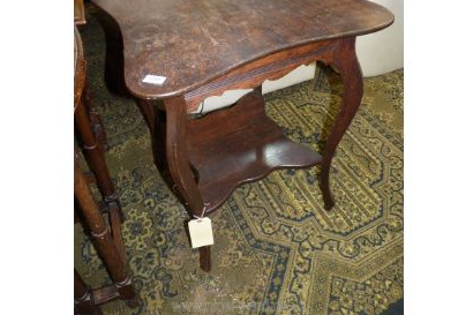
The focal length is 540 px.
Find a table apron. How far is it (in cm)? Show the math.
Position in the image: (267, 69)
Opposite edges: (185, 99), (354, 37)
Size in the image = sqrt((354 - 185)^2 + (99 - 37)^2) = 180 px
Physical size: about 47.2 cm
Depth = focal length * physical size / size in the image = 540 * 47.2 / 180 = 141.6 cm
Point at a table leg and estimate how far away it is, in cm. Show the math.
Position in the image: (182, 165)
Opposite edges: (171, 98), (205, 269)
Size in the image = sqrt((205 - 171)^2 + (269 - 98)^2) = 174 px
Physical size: about 45.6 cm
Depth = focal length * physical size / size in the image = 540 * 45.6 / 174 = 141.5 cm
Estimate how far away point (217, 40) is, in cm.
138.6
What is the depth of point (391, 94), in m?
2.406
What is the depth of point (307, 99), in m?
2.427
